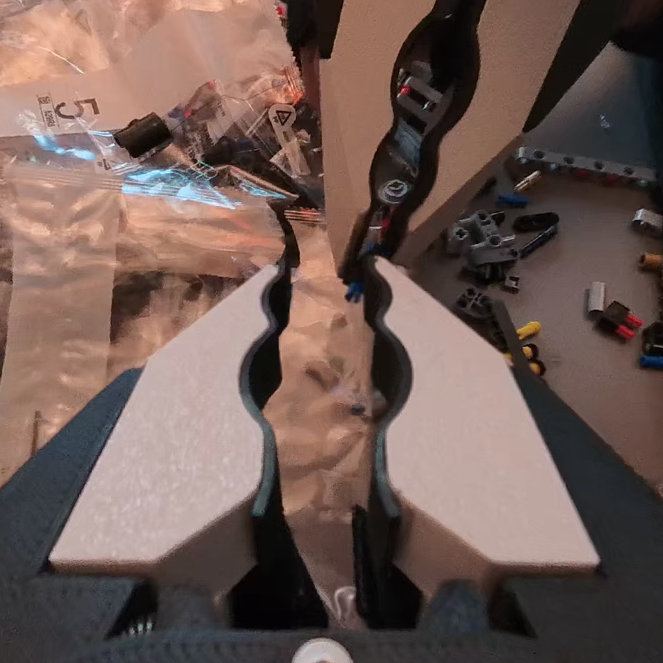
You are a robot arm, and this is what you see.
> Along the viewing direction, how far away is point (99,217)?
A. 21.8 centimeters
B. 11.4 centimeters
A
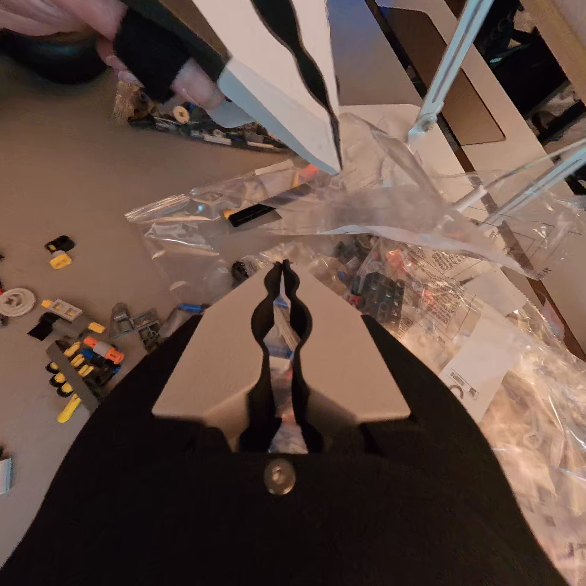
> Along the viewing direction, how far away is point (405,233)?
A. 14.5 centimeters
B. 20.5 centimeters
A
